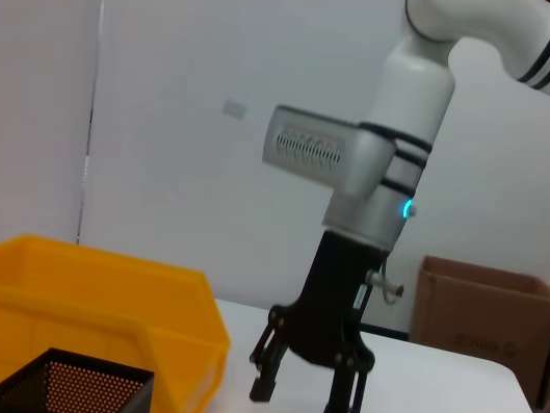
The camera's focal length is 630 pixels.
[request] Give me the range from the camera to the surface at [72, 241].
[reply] 0.89m.
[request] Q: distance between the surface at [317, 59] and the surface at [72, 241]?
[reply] 0.43m.
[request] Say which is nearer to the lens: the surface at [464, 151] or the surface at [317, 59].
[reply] The surface at [317, 59].
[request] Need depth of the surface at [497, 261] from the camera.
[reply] 2.78m.
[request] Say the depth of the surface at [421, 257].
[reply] 2.81m.
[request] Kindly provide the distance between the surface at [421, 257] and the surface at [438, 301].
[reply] 0.36m.
